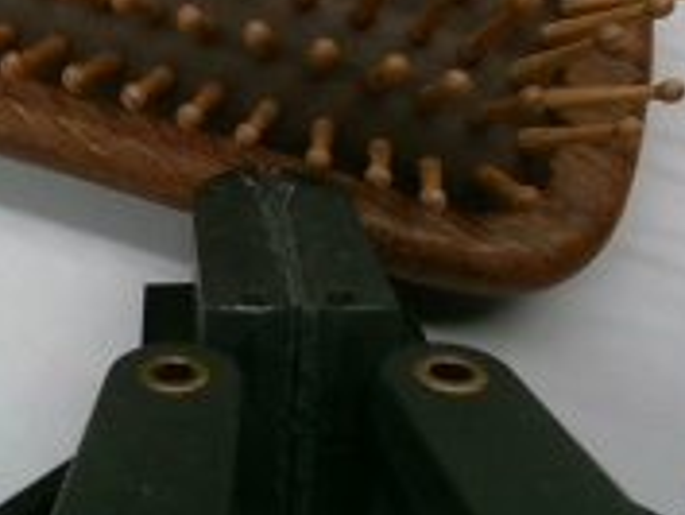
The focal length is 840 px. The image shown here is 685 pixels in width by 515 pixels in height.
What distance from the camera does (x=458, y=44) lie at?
9.9 centimetres

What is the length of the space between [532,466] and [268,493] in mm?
26

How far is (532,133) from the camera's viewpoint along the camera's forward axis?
0.100 metres

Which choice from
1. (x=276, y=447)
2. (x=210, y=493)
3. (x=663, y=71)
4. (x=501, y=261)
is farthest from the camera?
(x=663, y=71)

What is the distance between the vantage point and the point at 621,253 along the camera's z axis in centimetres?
13.7

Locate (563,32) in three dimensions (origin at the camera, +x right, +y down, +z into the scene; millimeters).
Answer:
(24, -26, 99)

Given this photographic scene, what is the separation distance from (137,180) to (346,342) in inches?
1.37

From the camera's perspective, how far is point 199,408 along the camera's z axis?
6.5 cm

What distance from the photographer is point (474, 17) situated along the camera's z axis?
99 mm

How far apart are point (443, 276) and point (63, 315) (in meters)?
0.052

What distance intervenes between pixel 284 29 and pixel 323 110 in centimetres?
1.0

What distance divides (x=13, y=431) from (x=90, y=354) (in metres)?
0.014

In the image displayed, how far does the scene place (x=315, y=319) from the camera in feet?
0.247

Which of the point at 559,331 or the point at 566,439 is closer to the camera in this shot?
the point at 566,439

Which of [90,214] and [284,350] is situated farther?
[90,214]

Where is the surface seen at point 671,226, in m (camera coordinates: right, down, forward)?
(0.049, -0.005, 0.140)

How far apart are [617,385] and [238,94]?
70 mm

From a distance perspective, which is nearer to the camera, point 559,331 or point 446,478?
point 446,478

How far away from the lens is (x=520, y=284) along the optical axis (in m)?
0.100

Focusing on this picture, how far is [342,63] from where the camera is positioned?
97mm

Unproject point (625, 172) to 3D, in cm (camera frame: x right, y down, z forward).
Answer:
(3.2, -1.0, 10.5)

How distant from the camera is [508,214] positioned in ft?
0.330

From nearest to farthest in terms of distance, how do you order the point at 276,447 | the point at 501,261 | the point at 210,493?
the point at 210,493
the point at 276,447
the point at 501,261
